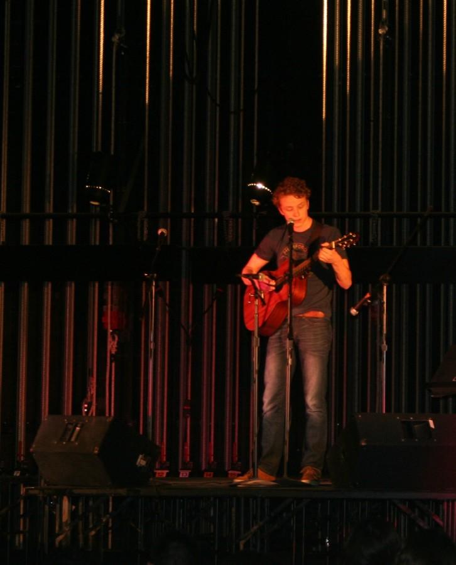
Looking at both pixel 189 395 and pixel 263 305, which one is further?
pixel 189 395

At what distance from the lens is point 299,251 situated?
34.7 ft

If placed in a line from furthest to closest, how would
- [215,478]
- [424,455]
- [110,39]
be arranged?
[110,39], [215,478], [424,455]

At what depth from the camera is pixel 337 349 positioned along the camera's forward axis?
13033 millimetres

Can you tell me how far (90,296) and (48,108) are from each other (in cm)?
163

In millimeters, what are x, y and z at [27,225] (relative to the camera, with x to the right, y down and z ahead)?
(-1623, -461, 13715)

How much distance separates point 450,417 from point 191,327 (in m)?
3.80

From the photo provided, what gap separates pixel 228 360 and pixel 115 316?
959 mm

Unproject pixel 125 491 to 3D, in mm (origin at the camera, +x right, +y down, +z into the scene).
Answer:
(-600, 1221, 9887)

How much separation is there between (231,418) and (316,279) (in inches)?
111

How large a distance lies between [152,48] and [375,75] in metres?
1.84

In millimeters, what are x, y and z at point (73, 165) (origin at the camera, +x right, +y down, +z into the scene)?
(-1255, -954, 13767)

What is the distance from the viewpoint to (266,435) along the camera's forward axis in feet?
34.3

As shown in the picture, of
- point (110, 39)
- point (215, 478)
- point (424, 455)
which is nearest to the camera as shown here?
point (424, 455)

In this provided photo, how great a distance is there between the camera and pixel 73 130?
1386cm

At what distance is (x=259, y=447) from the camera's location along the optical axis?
1311 cm

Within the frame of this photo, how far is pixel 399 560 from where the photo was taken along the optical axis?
4.40m

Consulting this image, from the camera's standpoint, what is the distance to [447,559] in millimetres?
4363

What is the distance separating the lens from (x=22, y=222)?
13.8 metres

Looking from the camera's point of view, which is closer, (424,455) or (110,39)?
(424,455)

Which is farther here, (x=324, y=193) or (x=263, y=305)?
(x=324, y=193)

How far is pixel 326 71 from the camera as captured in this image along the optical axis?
1349 cm

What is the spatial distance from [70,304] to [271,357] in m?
3.20
